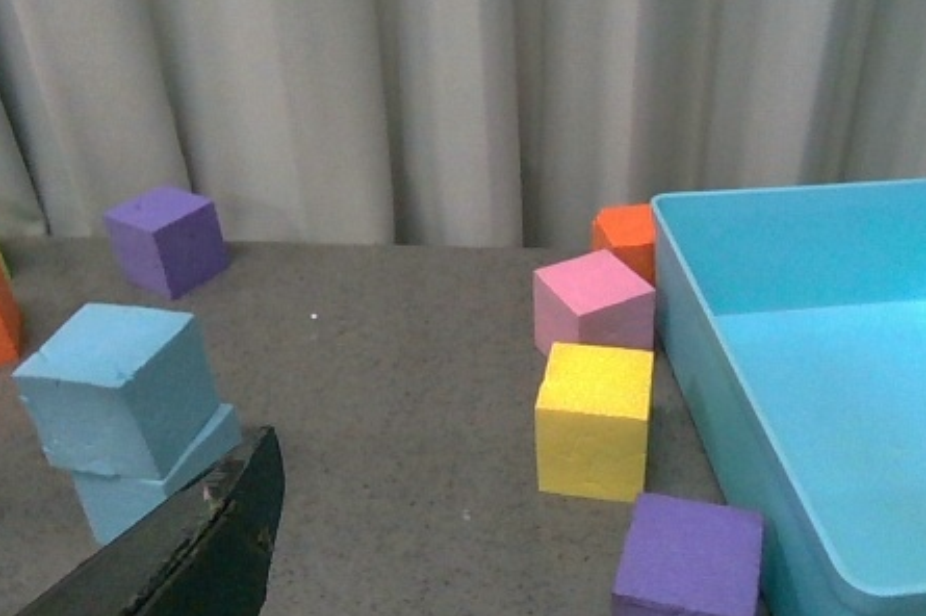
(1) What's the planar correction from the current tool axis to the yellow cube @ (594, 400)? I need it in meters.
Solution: right by 0.020 and down by 0.207
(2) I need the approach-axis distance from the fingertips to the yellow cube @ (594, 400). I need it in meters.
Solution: 0.262
